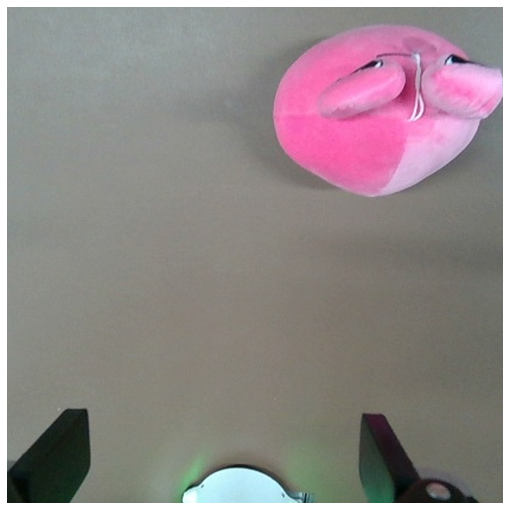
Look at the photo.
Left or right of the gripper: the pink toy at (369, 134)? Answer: right
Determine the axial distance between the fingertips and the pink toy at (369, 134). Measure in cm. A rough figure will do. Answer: about 20 cm
